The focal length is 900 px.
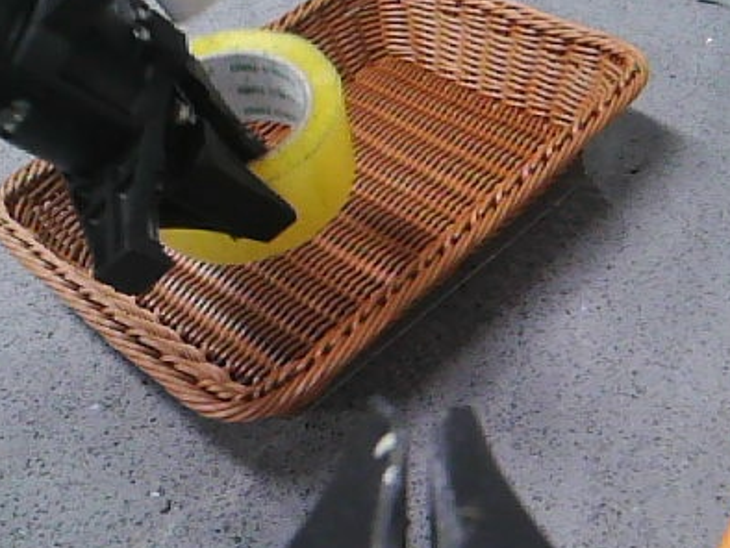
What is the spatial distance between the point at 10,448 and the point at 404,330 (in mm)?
211

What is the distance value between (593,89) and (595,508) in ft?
0.865

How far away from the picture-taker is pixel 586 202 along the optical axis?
54.9 centimetres

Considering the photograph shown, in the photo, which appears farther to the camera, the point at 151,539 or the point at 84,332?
the point at 84,332

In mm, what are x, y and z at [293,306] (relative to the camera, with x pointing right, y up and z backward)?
(-39, -18, -506)

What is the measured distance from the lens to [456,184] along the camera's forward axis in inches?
21.92

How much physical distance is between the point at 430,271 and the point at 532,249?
0.116 m

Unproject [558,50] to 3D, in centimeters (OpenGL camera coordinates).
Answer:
(12.3, 14.2, -56.5)

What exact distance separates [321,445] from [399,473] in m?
0.365

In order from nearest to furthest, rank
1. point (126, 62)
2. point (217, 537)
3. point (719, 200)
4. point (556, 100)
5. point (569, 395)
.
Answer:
point (126, 62) < point (217, 537) < point (569, 395) < point (719, 200) < point (556, 100)

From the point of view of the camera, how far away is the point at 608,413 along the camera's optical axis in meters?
0.446

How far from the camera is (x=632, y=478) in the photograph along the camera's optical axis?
42.1 centimetres

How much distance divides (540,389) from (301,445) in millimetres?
123

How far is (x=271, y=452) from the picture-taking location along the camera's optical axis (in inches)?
17.95

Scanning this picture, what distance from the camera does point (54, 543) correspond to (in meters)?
0.438

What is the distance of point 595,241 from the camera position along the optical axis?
52.6 centimetres

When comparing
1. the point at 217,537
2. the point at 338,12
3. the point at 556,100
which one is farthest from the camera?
the point at 338,12

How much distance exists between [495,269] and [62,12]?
0.293 metres

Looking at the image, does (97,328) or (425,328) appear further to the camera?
(425,328)

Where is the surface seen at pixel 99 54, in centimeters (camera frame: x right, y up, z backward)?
(-9.2, 7.6, -31.5)

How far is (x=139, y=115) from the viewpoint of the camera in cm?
32.6

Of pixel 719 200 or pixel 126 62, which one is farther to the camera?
pixel 719 200

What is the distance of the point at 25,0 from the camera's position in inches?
11.97
